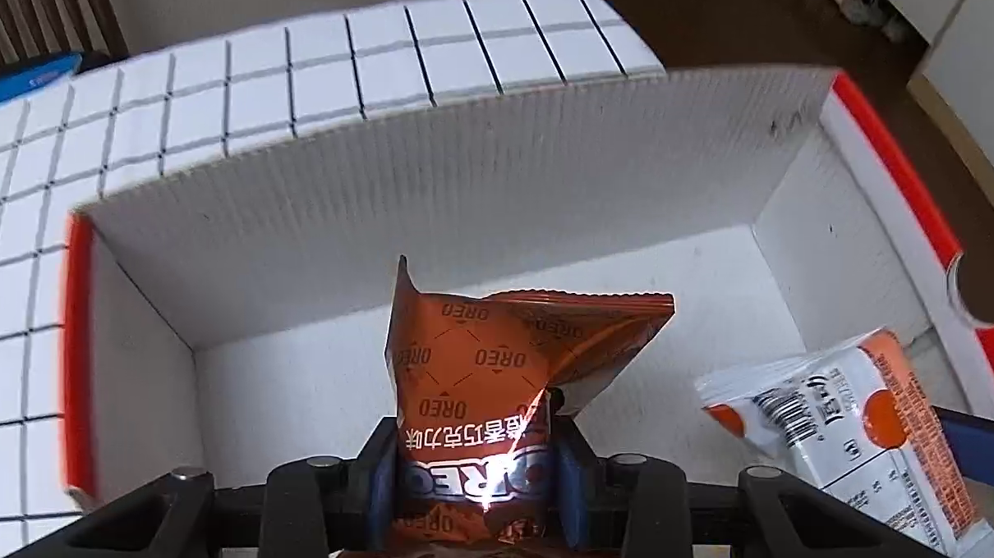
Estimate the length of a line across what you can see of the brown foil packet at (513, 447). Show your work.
Actual size: about 5.2 cm
Edge pixels: (500, 542), (535, 290)
Size in pixels = sqrt((535 - 500)^2 + (542 - 290)^2) = 254 px
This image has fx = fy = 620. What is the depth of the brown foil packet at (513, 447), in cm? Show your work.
Distance = focal length * actual size / size in pixels = 620 * 5.2 / 254 = 12.7 cm
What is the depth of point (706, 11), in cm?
155.1
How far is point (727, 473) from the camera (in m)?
0.226
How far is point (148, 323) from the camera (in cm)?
19.5
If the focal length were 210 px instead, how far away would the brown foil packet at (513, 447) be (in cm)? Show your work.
Distance = focal length * actual size / size in pixels = 210 * 5.2 / 254 = 4.3 cm
